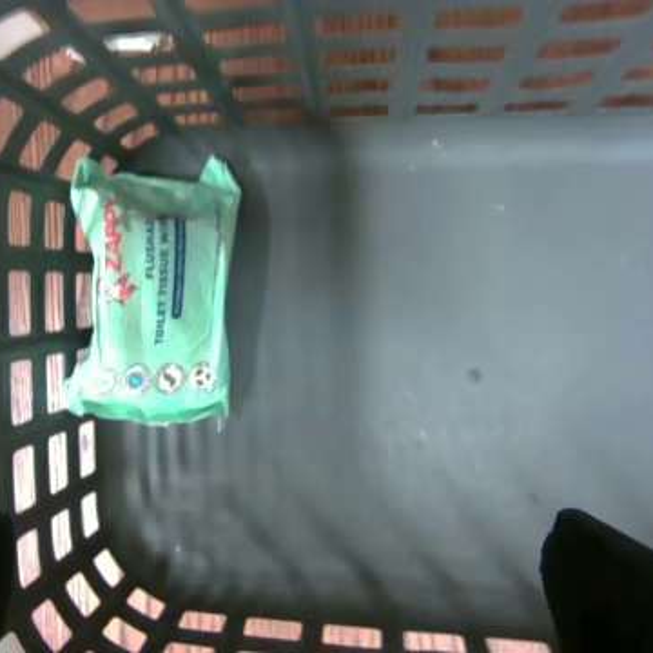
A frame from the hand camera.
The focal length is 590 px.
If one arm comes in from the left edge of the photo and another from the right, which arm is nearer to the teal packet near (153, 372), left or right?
Left.
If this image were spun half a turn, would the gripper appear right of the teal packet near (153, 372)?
No.
